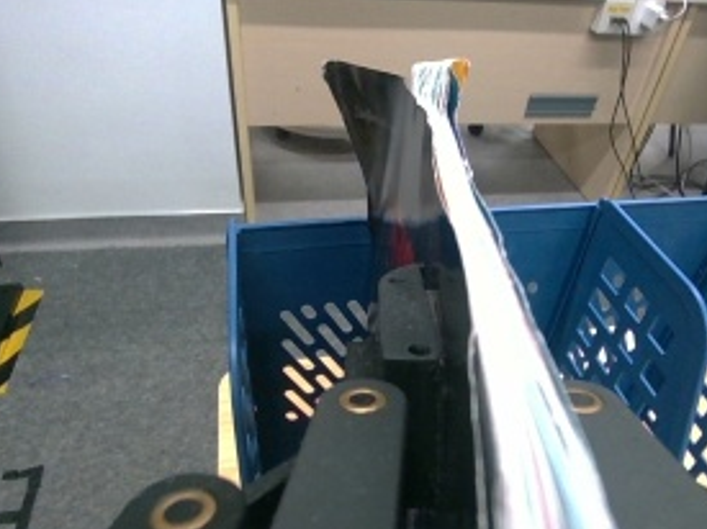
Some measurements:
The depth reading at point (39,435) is 1.12 metres.
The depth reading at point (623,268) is 0.24 metres.
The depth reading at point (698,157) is 2.00 metres.
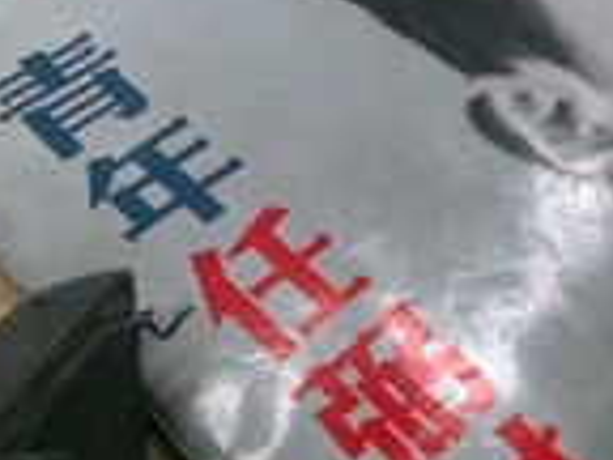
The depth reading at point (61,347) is 0.08 metres.
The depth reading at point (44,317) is 0.08 metres.
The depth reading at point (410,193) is 0.12 metres.
